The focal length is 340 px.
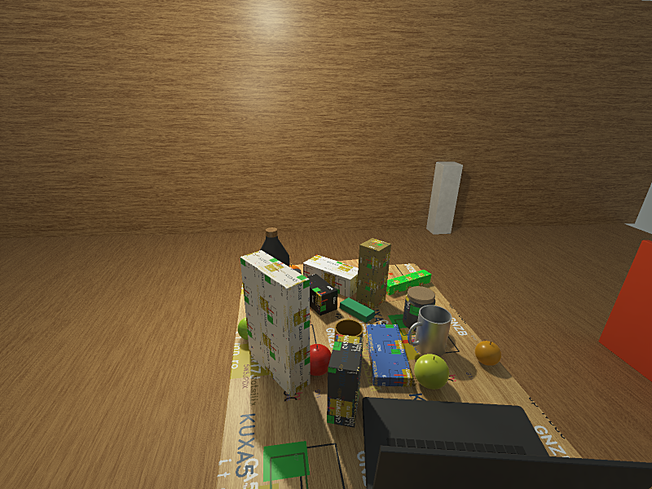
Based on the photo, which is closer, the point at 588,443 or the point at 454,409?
the point at 454,409

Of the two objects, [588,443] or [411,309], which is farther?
[588,443]

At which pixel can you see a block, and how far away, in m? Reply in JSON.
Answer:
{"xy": [357, 310], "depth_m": 1.046}

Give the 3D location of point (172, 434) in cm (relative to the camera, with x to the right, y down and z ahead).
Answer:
(-77.0, 95.4, 169.8)

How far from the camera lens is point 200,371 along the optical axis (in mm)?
2085

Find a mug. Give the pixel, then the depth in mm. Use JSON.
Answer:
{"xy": [431, 332], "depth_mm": 868}

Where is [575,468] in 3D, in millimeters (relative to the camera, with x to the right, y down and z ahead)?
(312, 279, 423)

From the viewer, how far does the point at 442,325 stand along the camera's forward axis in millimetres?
856

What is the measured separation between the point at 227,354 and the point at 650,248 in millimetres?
2686

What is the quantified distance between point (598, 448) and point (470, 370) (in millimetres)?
1440

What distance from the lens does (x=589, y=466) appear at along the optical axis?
419mm

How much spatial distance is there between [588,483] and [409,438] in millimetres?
299

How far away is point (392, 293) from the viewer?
117.1 centimetres

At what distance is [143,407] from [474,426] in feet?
5.928

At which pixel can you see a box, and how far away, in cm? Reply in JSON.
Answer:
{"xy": [333, 274], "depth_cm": 115.4}

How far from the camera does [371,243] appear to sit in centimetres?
105.6

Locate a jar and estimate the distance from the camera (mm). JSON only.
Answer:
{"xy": [416, 303], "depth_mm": 957}

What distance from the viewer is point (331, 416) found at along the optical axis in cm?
70.4

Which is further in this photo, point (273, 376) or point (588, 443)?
point (588, 443)

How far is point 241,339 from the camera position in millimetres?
951

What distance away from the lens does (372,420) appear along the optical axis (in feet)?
2.321
